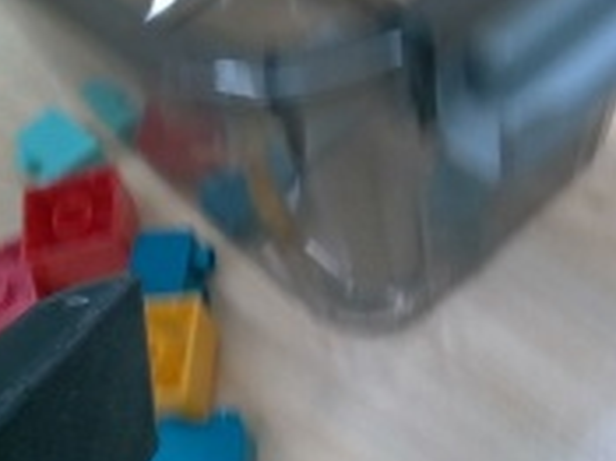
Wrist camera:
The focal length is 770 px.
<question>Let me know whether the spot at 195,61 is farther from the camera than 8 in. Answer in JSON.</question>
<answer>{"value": false}</answer>
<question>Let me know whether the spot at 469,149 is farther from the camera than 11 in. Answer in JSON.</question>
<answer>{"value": false}</answer>
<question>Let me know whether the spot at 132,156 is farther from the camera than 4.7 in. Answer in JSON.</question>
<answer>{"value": true}</answer>
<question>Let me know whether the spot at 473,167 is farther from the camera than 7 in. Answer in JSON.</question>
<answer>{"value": false}</answer>
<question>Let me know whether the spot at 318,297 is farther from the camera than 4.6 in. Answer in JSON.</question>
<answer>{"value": true}</answer>
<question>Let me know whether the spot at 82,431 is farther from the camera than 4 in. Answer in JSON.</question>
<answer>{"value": false}</answer>
